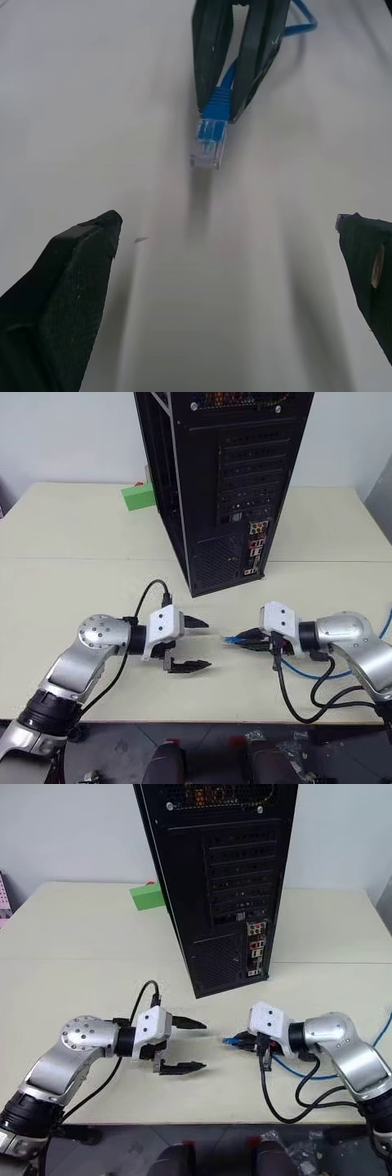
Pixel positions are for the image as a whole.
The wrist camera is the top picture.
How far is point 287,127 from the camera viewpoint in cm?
18.8

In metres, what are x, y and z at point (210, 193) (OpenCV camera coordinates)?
(0.008, -0.001, 0.168)

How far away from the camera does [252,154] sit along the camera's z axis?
179mm

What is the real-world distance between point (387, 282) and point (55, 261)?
7.5cm

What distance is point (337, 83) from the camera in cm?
20.6

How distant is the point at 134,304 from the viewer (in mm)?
139

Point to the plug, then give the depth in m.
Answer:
(209, 151), 0.120 m

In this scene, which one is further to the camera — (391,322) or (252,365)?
(252,365)

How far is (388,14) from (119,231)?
272mm

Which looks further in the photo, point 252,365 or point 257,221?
point 257,221

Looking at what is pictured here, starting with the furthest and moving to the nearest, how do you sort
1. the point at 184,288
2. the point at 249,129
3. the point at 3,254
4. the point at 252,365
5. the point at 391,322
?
1. the point at 249,129
2. the point at 3,254
3. the point at 184,288
4. the point at 252,365
5. the point at 391,322

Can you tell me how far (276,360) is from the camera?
12.0cm

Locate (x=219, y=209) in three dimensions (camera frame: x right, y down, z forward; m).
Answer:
(0.012, 0.007, 0.162)

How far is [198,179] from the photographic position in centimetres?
17.4

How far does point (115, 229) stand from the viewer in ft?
0.330

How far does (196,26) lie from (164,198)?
0.083 m

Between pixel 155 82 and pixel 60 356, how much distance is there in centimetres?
20.0

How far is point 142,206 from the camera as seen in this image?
16.9 cm
